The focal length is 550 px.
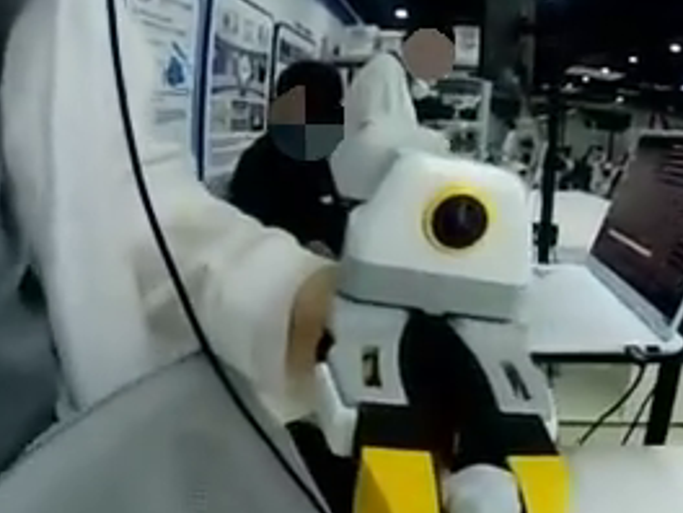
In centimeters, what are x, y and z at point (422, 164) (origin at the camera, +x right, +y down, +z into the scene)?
(3.0, -3.6, 20.8)

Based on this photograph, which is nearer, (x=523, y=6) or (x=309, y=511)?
(x=309, y=511)

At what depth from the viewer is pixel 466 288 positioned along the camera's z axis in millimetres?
219

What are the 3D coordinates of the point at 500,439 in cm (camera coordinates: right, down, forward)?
(5.0, 5.9, 16.3)

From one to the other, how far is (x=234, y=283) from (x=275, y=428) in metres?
0.119

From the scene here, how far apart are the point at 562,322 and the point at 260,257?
0.406 m

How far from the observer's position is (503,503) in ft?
0.416

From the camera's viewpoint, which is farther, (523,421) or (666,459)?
(666,459)

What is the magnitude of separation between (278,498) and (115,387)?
0.135 metres

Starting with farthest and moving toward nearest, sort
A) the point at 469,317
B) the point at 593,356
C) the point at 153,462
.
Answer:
the point at 593,356 → the point at 153,462 → the point at 469,317

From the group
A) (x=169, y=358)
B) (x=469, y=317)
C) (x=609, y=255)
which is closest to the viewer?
(x=469, y=317)

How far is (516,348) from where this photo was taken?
0.699ft

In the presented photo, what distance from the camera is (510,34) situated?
1.361m

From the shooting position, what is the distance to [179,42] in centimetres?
223.7

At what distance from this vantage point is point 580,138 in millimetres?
4559

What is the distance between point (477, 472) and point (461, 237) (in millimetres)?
100

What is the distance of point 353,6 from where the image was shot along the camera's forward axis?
14.490 feet

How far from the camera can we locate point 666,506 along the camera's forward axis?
0.437 m

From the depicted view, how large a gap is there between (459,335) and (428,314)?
0.054ft

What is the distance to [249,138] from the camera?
117.71 inches

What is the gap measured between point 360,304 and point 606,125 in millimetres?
4896

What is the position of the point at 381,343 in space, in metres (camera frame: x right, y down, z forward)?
(0.015, 0.033, 0.205)

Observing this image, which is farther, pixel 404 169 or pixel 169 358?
pixel 169 358
